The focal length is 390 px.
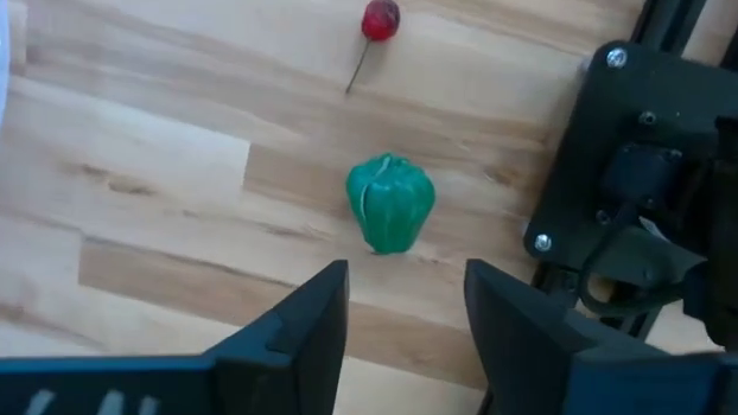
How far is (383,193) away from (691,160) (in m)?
0.136

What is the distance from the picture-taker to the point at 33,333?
286mm

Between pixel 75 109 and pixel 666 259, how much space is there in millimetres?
371

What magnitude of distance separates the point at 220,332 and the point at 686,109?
0.321 m

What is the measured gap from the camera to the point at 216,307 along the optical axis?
0.894ft

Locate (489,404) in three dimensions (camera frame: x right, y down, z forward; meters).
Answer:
(0.087, 0.143, 0.275)

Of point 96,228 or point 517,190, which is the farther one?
point 96,228

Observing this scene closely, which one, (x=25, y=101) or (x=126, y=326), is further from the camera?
(x=126, y=326)

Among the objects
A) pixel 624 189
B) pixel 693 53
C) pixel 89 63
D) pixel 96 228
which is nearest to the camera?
pixel 624 189

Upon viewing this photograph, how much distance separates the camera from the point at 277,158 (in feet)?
0.805

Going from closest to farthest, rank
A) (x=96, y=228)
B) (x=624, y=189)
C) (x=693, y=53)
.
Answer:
1. (x=624, y=189)
2. (x=693, y=53)
3. (x=96, y=228)

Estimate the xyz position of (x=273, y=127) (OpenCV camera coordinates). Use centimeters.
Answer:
(-5.9, -5.0, 24.1)

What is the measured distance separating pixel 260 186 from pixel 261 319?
190 millimetres

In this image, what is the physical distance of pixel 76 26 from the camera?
23.3 centimetres

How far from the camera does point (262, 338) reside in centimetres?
6.3

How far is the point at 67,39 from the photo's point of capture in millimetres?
235

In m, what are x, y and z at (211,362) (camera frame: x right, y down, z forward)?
(-0.015, 0.014, 0.036)

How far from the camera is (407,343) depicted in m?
0.270

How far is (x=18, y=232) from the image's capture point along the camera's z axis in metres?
0.267

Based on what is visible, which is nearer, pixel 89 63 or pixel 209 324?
pixel 89 63

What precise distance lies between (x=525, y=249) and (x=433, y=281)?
0.063m

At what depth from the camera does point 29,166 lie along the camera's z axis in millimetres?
255

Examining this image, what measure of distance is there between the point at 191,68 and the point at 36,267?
18.4cm
